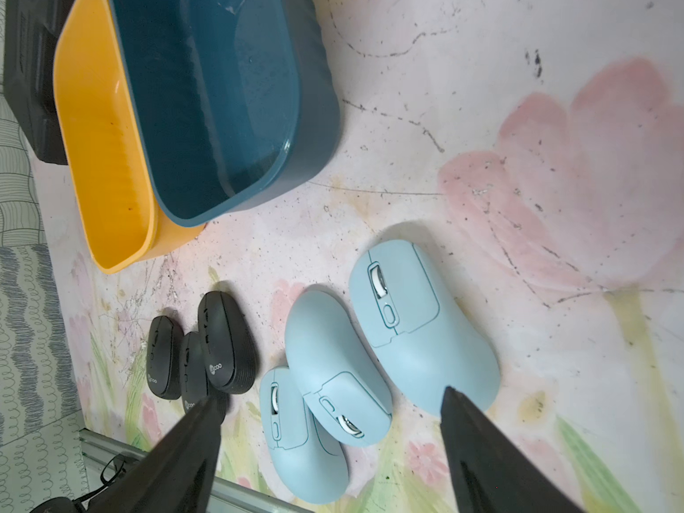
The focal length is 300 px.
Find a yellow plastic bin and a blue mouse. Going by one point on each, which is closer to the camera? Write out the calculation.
Yellow plastic bin: at (129, 229), depth ~ 36.5 cm
Blue mouse: at (431, 351), depth ~ 16.4 cm
Depths: 16.4 < 36.5
Answer: blue mouse
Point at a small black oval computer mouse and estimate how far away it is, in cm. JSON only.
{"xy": [197, 388], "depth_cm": 31.4}
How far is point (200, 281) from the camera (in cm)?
33.7
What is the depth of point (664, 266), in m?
0.14
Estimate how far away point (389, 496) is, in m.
0.23
